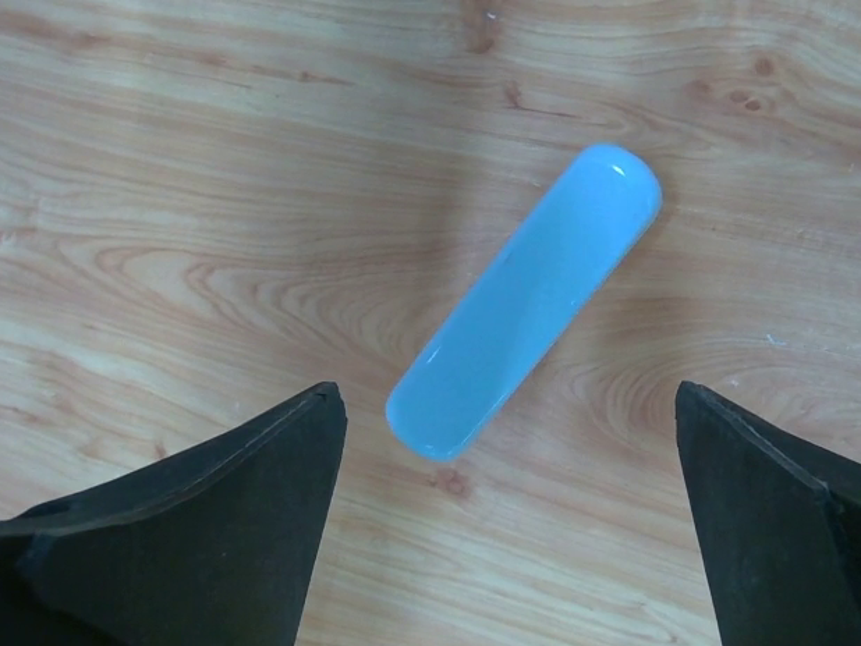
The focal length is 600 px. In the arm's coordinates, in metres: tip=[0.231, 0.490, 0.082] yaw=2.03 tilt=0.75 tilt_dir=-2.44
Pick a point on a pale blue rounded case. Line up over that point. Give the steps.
Pale blue rounded case: pixel (524, 300)
Spot straight below the gripper: (504, 384)
Gap right in the image ≈ 0.005 m
Gap up in the image ≈ 0.024 m
Image right, in the arm's axes = (cos(yaw), sin(yaw)) = (cos(2.03), sin(2.03)) = (-0.443, 0.896)
Image up, in the arm's axes = (-sin(yaw), cos(yaw)) = (-0.896, -0.443)
Move = gap right × image right + gap up × image up = 0.005 × (-0.443, 0.896) + 0.024 × (-0.896, -0.443) = (-0.024, -0.006) m
Target = tip + move = (0.231, 0.490) + (-0.024, -0.006) = (0.207, 0.484) m
Distance to move = √((-0.024)² + (-0.006)²) = 0.025 m
Lined up to begin with (within 0.02 m)? 0.025 ≥ 0.02, so no
